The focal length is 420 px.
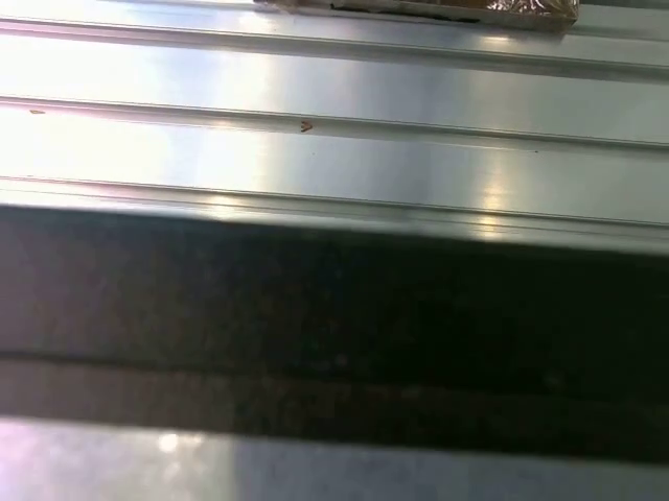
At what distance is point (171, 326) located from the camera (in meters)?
0.187

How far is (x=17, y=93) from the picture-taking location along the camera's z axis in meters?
0.200

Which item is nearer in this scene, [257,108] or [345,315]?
[345,315]

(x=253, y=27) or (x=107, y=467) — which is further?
(x=253, y=27)

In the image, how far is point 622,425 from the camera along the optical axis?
0.625 ft

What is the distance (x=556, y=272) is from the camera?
0.186 meters

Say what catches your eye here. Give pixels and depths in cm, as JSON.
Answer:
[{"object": "ribbed table", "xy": [335, 157], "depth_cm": 20.0}]

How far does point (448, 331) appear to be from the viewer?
19.0 centimetres

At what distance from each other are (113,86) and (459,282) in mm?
191

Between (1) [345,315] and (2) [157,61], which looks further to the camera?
(2) [157,61]

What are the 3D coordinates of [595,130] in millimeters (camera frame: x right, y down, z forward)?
(130, -61, 202)

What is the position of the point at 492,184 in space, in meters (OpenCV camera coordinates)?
(0.077, -0.034, 0.198)

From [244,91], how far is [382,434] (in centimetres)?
17.6

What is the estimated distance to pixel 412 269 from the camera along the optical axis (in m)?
0.188

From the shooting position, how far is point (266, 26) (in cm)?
20.5

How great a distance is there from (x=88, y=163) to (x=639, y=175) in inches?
10.45

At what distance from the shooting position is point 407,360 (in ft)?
0.627
